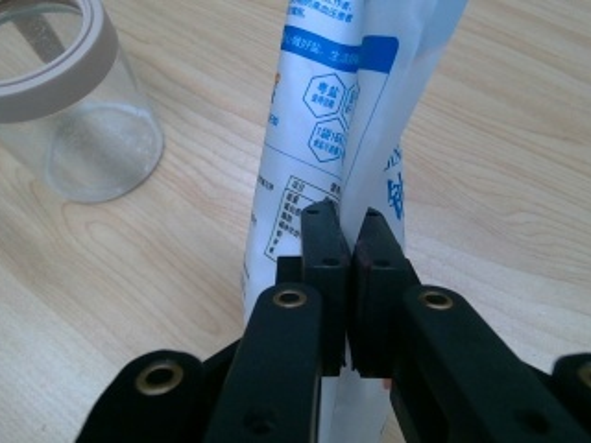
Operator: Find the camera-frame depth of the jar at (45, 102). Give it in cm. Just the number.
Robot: 17.2
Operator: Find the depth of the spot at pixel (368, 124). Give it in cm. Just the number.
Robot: 8.7
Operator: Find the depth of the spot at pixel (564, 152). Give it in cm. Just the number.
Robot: 25.3
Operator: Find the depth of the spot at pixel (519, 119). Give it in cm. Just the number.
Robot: 26.6
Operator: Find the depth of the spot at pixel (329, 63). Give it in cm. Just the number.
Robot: 11.1
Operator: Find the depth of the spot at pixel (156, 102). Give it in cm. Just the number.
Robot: 27.8
